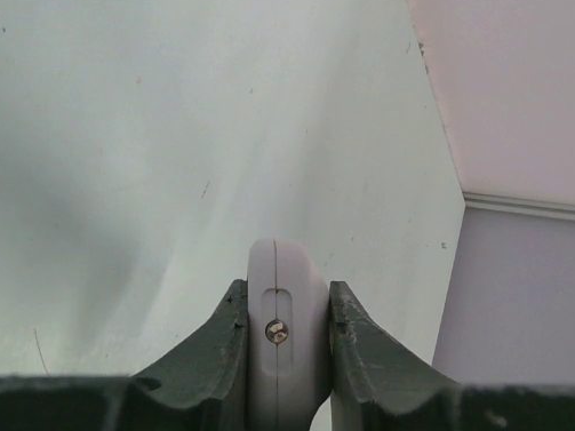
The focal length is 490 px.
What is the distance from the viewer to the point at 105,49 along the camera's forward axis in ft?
0.649

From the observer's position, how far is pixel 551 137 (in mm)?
742

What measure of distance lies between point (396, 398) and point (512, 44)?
61.7cm

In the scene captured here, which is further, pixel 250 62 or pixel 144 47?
pixel 250 62

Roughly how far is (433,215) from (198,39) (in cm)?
58.7

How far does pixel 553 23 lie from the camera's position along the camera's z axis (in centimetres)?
53.1

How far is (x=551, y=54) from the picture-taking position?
57.5 centimetres

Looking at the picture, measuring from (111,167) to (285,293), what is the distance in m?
0.123

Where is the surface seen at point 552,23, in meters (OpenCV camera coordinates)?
(0.290, -0.210, 0.532)

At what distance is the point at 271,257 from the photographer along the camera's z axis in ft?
0.395

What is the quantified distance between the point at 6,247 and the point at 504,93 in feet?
2.171

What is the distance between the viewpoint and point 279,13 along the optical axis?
0.305 m

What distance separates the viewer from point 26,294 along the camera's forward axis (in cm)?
18.1

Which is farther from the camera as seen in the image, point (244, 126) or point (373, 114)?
point (373, 114)

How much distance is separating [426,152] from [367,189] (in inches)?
8.94

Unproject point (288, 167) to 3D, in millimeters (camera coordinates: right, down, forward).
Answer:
(1, -33, 340)

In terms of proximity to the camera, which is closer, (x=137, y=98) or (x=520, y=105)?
(x=137, y=98)

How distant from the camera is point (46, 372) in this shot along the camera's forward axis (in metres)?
0.192

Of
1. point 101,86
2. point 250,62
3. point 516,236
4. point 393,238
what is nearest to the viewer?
point 101,86

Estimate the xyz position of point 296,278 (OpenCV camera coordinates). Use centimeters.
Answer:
(0.2, 1.5, 11.8)

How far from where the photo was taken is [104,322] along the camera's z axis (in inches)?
8.46

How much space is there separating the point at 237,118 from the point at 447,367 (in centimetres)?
84.4

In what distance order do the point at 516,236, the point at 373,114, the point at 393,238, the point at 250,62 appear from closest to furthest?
the point at 250,62 < the point at 373,114 < the point at 393,238 < the point at 516,236
